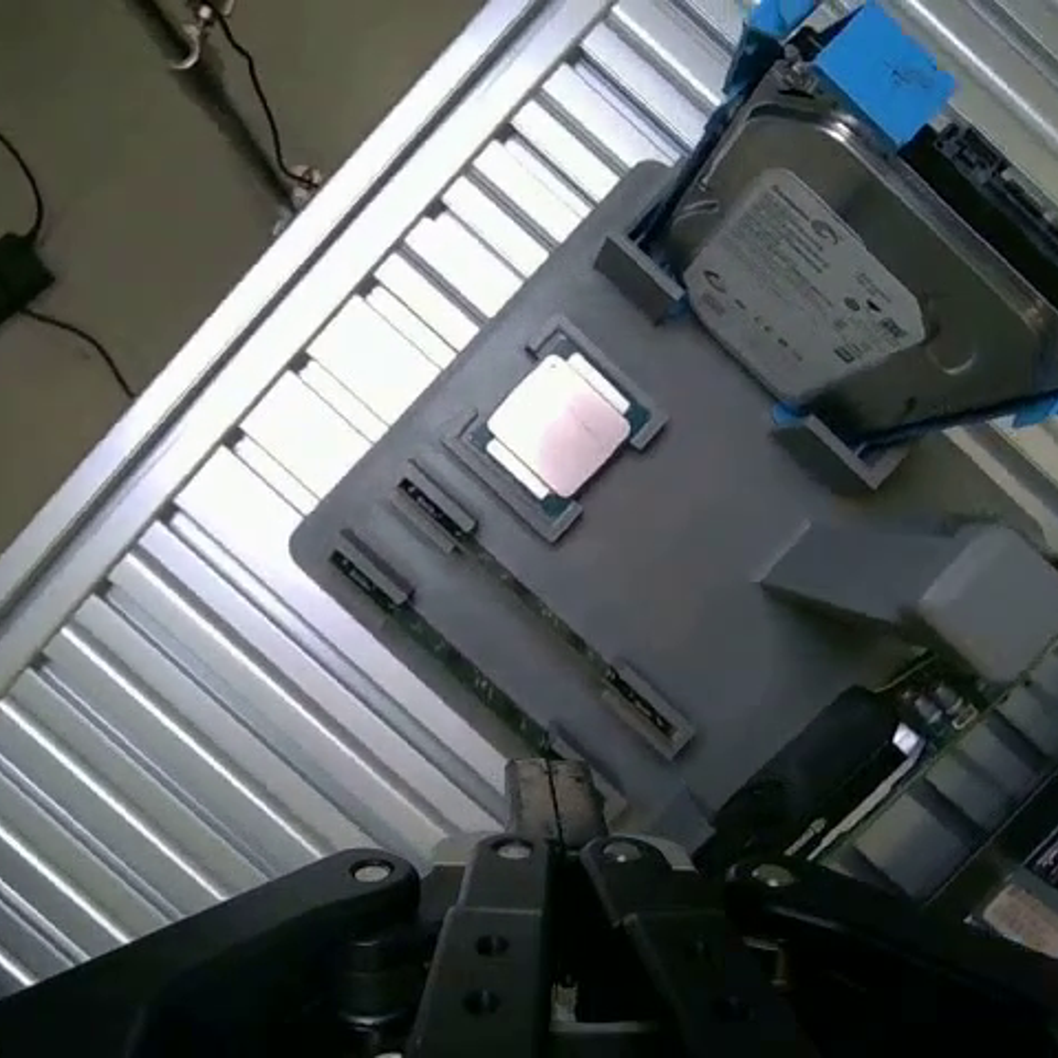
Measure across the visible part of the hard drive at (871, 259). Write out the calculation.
Actual size ≈ 9.9 cm
Edge pixels: (732, 122), (1013, 399)
Apparent size = √((1013 − 732)² + (399 − 122)²) = 395 px
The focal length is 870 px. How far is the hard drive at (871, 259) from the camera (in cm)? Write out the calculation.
Distance = focal length × actual size ÷ apparent size = 870 × 9.9 ÷ 395 = 21.8 cm
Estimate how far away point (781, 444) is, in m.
0.334
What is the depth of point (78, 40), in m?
1.153
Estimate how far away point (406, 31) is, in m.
1.144
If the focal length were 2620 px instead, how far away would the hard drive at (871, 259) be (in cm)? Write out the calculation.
Distance = focal length × actual size ÷ apparent size = 2620 × 9.9 ÷ 395 = 65.7 cm
